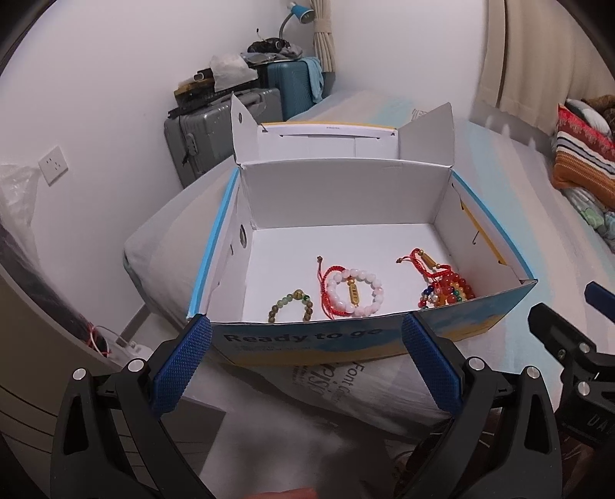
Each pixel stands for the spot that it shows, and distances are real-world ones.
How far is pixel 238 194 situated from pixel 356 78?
1.246 m

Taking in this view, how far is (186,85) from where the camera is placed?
611 mm

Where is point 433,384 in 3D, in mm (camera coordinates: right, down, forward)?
(49, 51, 71)

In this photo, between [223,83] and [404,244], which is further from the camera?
[223,83]

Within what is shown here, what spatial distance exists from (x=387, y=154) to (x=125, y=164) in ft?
2.699

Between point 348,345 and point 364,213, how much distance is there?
0.778 feet

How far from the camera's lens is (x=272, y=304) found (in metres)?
0.291

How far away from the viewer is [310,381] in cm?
28.2

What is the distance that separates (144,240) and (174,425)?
0.441 metres

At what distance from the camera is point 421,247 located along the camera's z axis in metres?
0.350

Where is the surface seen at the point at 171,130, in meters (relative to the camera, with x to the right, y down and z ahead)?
(-0.473, -0.432, 0.658)

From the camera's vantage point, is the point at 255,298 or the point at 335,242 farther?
the point at 335,242

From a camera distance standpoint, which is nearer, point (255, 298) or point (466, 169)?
point (255, 298)

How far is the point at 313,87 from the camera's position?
3.207 ft

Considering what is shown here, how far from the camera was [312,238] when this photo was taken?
1.207ft

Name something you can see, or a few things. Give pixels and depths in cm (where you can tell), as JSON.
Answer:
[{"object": "green bead bracelet", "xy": [290, 305]}, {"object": "open blue-and-white cardboard box", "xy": [346, 342], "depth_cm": 18.6}]

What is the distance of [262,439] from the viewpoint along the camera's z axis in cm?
56.8

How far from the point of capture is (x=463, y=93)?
2.721 feet
